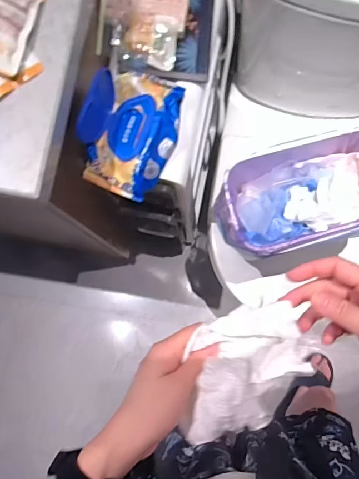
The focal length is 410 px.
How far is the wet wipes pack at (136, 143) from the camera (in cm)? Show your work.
Endpoints: (146, 75), (107, 190)
Actual size ~ 18.6 cm
Apparent size = sqrt((146 - 107)**2 + (190 - 75)**2) = 121 px
Distance from the camera = focal length * actual size / apparent size = 410 * 18.6 / 121 = 63.0 cm
